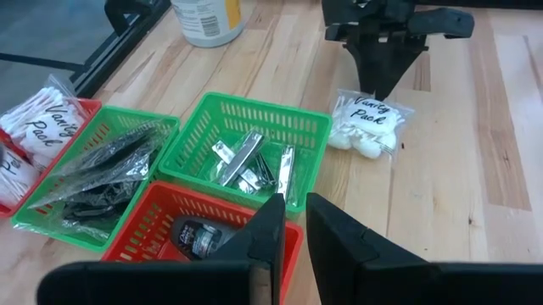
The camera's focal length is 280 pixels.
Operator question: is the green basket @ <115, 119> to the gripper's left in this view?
Yes.
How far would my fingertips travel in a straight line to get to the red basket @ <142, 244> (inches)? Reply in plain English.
8.3 in in a straight line.
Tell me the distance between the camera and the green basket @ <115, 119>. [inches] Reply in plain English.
13.2 in from the camera.
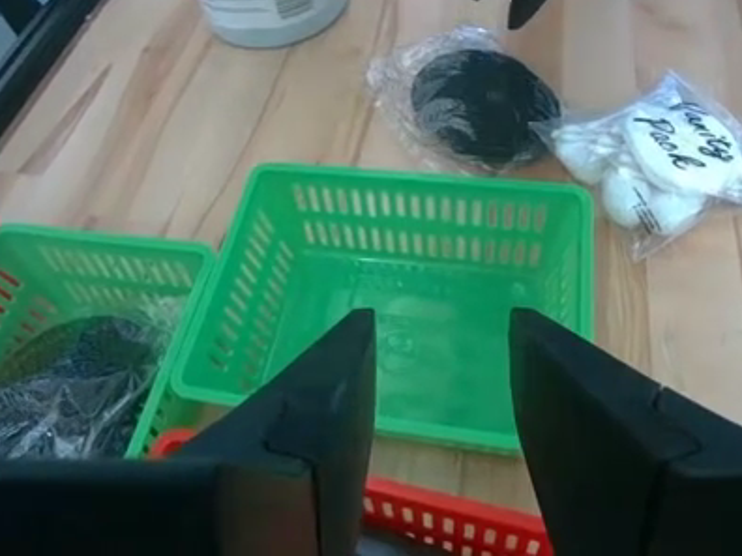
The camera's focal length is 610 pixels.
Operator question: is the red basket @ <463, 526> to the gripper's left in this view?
No.
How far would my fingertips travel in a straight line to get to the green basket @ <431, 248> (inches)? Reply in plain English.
7.4 in in a straight line.
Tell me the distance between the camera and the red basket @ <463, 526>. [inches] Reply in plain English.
7.8 in from the camera.
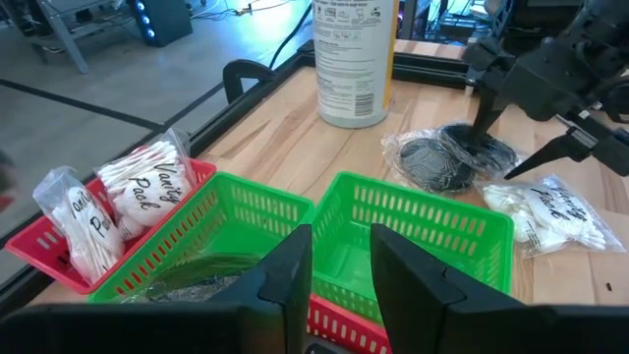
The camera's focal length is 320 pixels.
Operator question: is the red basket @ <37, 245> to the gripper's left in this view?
Yes.
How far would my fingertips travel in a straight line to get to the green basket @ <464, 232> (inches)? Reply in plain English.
8.2 in in a straight line.
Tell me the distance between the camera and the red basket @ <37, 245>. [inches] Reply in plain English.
11.1 in from the camera.
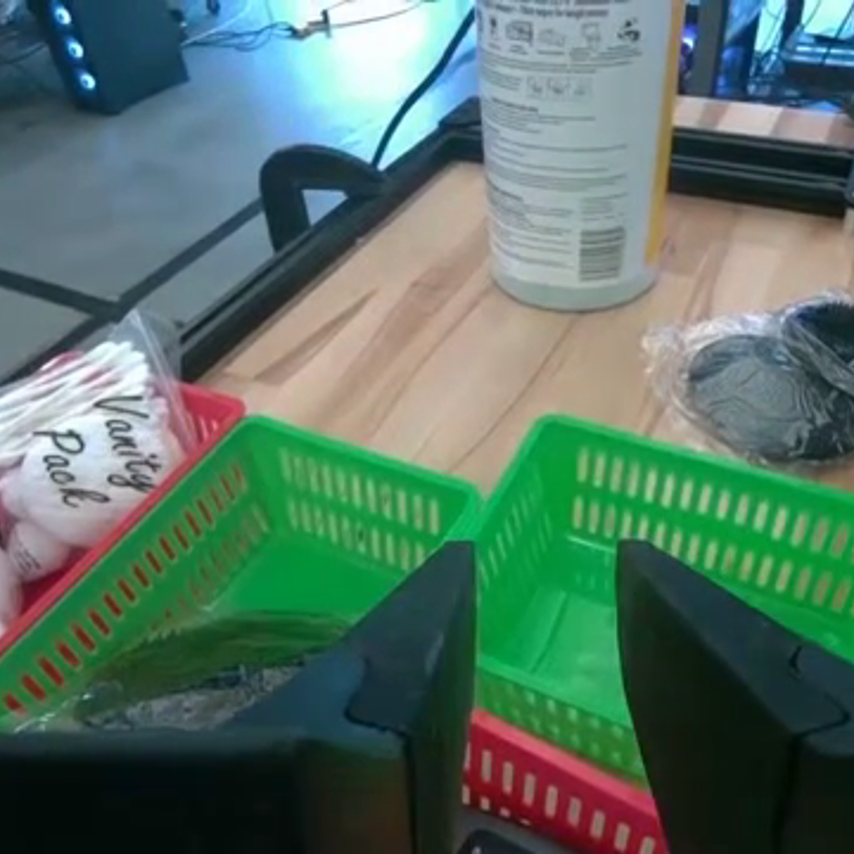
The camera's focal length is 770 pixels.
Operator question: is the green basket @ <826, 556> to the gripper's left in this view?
No.
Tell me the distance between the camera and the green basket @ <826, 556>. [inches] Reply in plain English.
11.1 in from the camera.
